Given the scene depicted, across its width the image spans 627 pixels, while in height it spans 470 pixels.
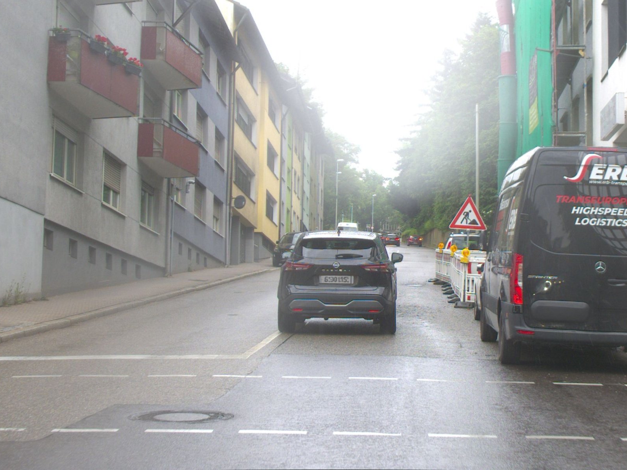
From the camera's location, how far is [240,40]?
54771mm

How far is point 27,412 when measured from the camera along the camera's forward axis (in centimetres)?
1113

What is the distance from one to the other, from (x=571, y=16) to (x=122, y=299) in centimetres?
1433

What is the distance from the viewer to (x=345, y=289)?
1975 cm

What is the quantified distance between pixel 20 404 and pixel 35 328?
9461 mm

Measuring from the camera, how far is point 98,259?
106ft

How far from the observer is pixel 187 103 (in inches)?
1828

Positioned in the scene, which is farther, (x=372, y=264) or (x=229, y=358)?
(x=372, y=264)

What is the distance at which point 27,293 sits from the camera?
26.0m

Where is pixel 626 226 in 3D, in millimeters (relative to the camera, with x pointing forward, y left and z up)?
(14808, -3463, 90)

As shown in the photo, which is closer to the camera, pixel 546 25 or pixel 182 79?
pixel 546 25

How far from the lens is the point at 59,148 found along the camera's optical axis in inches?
1106

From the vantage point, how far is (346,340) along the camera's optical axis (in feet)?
64.2

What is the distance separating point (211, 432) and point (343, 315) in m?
9.68

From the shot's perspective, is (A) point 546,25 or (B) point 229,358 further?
(A) point 546,25

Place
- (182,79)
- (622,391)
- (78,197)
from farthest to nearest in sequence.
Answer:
(182,79)
(78,197)
(622,391)

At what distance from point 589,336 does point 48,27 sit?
15.9m

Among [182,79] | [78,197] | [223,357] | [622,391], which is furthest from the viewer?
[182,79]

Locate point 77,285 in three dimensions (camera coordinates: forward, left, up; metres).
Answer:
(30.30, 5.31, -1.13)

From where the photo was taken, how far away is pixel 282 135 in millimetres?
74466

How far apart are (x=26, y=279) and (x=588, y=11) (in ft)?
57.0

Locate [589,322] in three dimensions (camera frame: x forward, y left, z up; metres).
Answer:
(14.82, -3.05, -0.96)

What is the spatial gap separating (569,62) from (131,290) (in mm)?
12034
